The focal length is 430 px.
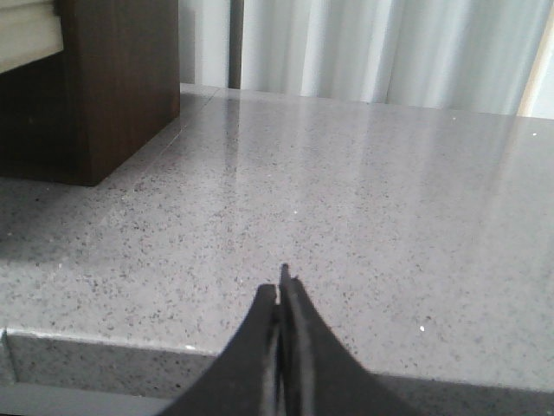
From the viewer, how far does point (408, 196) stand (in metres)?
0.415

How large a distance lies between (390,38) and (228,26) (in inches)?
10.99

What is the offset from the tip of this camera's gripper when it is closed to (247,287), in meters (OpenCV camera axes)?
(-0.020, 0.024, 0.152)

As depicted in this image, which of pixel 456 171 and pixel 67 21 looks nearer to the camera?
pixel 67 21

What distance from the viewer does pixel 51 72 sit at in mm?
328

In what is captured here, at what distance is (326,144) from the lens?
21.21 inches

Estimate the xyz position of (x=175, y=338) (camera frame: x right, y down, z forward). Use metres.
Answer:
(-0.052, 0.074, 0.226)

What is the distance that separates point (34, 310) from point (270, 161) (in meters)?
0.282

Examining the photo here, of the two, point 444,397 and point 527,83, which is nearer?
point 444,397

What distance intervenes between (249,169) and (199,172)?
2.06 inches

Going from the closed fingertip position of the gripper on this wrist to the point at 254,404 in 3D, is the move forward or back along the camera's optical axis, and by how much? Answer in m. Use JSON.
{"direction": "back", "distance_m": 0.053}

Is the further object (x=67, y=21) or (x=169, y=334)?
(x=67, y=21)

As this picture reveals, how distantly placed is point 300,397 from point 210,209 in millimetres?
296

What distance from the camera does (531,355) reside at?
9.33 inches

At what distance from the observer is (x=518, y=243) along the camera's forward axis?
1.144ft

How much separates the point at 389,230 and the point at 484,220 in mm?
99

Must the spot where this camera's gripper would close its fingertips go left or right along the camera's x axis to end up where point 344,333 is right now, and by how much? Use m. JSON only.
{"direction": "right", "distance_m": 0.036}

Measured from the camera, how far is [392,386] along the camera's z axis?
0.720ft

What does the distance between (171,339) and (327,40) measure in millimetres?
630

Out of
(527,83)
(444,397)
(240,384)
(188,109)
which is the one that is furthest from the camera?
(527,83)

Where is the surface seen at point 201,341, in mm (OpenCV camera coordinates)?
(-39, 76, 227)

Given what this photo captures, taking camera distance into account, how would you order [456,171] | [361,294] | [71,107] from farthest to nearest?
[456,171] → [71,107] → [361,294]

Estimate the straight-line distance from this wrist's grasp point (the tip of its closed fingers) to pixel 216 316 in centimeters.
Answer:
13.7

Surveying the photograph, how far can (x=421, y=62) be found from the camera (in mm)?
754

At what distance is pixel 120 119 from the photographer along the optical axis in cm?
40.7

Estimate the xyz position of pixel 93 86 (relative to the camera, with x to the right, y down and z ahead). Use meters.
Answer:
(-0.148, -0.091, 0.350)

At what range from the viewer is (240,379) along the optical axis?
71 millimetres
